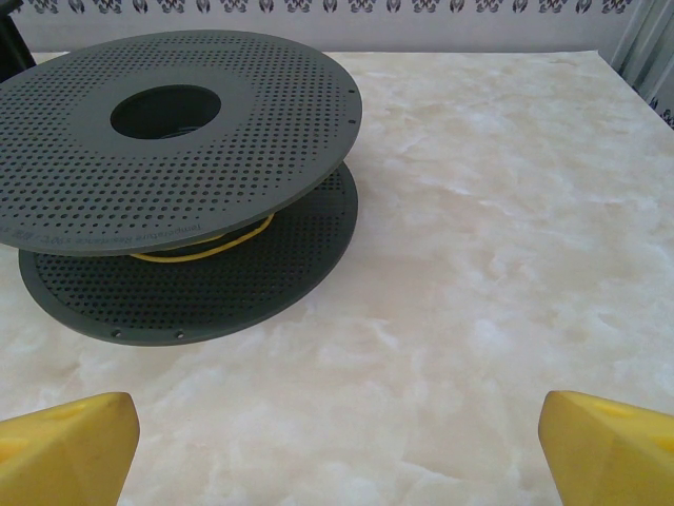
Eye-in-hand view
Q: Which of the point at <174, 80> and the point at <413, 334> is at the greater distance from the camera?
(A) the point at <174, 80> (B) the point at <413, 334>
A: A
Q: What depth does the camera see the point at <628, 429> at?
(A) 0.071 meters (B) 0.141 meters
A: A
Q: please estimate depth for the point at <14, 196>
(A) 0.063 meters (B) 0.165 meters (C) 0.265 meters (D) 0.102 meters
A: B
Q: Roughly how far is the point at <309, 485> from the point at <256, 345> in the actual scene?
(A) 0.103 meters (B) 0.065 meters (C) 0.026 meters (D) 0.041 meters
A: B
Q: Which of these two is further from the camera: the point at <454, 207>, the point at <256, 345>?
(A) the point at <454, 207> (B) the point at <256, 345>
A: A
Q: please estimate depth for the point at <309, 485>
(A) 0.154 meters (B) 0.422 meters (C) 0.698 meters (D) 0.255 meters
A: A
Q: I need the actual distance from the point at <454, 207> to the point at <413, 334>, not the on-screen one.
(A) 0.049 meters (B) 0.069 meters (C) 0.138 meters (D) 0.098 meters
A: D
